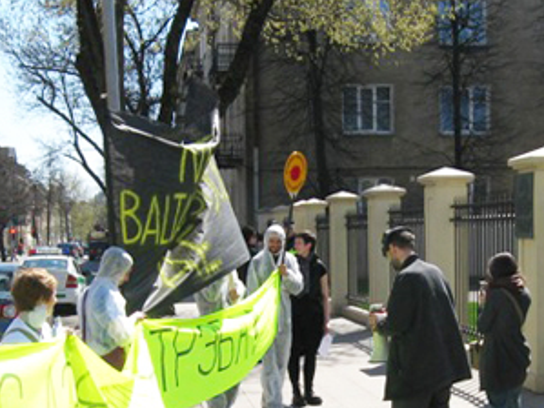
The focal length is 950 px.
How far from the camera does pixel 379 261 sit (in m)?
17.8

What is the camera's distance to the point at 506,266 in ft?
24.2

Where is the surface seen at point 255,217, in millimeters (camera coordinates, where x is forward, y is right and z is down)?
(35922, -615, 523)

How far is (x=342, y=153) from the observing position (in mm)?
35133

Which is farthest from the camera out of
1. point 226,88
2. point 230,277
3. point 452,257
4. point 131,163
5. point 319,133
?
point 319,133

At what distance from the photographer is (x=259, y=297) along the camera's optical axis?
8484 millimetres

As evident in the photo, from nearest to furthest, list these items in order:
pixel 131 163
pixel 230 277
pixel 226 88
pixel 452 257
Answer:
pixel 131 163 < pixel 230 277 < pixel 452 257 < pixel 226 88

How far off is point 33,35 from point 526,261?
85.2ft

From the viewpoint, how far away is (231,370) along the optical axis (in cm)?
744

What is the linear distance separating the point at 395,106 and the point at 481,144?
3.50 meters

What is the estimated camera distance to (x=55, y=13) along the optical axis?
22639mm

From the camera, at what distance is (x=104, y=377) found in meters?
4.94

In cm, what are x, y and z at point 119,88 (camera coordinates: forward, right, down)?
(1317, -209, -157)

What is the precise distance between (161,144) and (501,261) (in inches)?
113

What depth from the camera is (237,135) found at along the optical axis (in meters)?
41.1

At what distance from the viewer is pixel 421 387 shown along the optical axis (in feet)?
21.1

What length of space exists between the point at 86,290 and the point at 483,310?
306 centimetres

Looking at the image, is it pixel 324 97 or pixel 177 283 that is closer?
pixel 177 283

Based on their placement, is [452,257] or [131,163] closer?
[131,163]

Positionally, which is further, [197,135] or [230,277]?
[230,277]

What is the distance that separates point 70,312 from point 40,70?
17137mm

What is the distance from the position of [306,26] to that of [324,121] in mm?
14735

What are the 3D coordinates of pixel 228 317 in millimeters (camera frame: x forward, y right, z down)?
(7618, -351, 915)
